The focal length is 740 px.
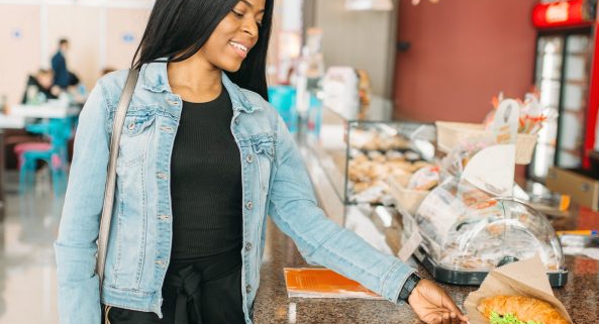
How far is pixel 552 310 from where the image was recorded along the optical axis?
5.12ft

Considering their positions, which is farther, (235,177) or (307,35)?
(307,35)

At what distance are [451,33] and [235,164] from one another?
7.22m

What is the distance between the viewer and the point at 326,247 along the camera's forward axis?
5.73 feet

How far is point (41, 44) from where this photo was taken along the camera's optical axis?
13.2m

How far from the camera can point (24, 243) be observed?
6.31 meters

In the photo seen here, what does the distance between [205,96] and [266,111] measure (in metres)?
0.16

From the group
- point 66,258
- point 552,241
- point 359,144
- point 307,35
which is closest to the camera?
point 66,258

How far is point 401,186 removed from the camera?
8.67 ft

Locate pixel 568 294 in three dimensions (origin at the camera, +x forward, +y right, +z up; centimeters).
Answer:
(191, 70, -34)

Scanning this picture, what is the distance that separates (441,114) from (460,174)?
662 cm

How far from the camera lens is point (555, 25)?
24.8 ft

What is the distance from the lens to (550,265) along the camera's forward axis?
1.96 metres

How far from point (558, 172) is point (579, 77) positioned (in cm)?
159

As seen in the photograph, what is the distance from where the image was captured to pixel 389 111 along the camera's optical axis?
404 centimetres

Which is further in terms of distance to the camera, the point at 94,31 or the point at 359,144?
the point at 94,31

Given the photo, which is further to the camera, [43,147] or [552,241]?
[43,147]

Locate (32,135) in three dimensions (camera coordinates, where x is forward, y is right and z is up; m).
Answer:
(9.79, -3.57, 0.35)

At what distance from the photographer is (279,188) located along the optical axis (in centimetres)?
181

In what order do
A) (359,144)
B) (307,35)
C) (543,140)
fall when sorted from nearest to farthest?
1. (359,144)
2. (307,35)
3. (543,140)

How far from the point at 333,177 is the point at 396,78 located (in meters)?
5.75

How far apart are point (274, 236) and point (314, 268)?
0.48 meters

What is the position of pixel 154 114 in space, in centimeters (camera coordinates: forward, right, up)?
(156, -31, 10)
